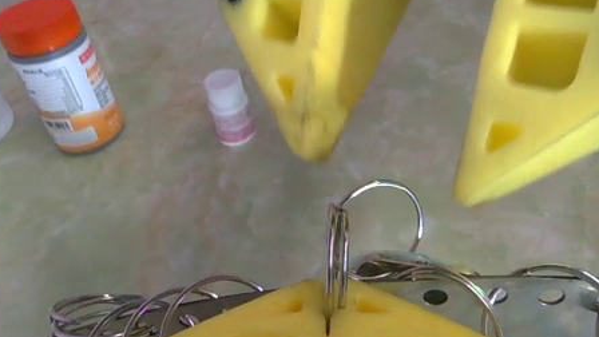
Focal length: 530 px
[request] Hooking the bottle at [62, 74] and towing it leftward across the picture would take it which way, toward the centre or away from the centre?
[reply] away from the centre
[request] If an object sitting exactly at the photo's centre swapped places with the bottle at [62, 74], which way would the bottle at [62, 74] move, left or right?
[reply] right
